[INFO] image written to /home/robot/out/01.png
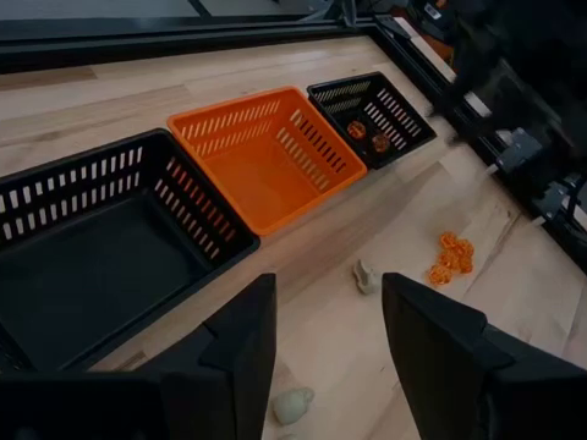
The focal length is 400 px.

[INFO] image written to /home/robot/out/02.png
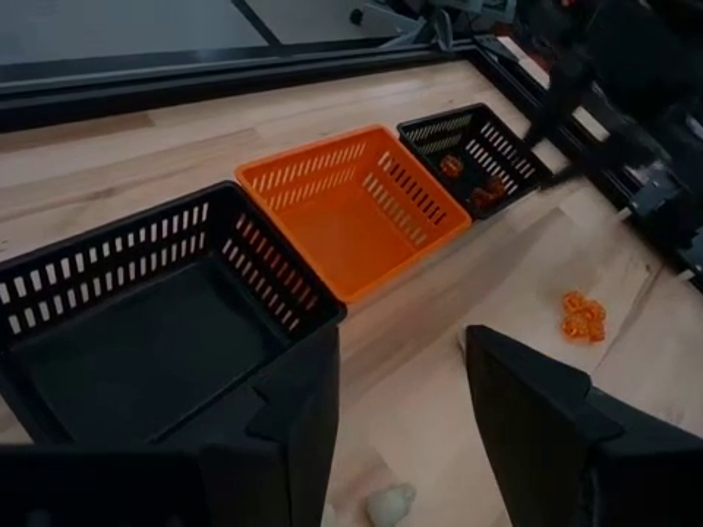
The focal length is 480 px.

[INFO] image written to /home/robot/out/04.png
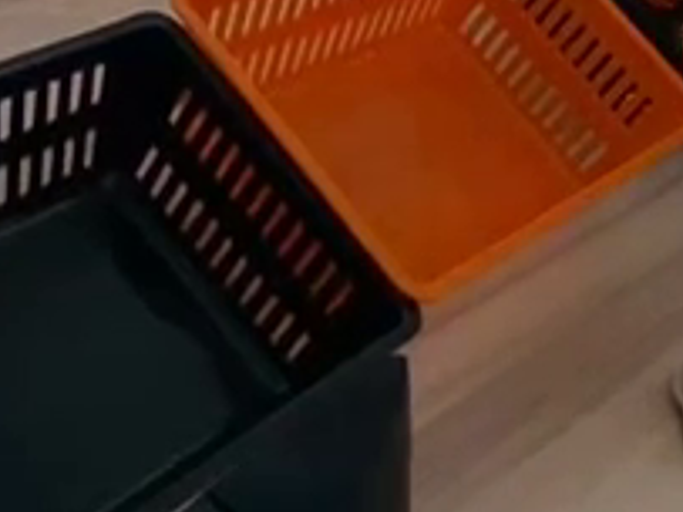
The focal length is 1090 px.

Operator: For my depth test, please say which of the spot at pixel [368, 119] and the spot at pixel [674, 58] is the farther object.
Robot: The spot at pixel [674, 58]
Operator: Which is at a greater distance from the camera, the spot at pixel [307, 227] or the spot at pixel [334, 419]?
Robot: The spot at pixel [307, 227]
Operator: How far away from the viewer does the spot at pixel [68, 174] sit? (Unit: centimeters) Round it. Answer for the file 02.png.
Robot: Approximately 32 cm
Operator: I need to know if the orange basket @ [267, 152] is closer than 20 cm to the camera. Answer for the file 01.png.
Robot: No
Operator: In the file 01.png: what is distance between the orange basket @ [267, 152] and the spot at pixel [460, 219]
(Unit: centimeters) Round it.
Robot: Approximately 28 cm
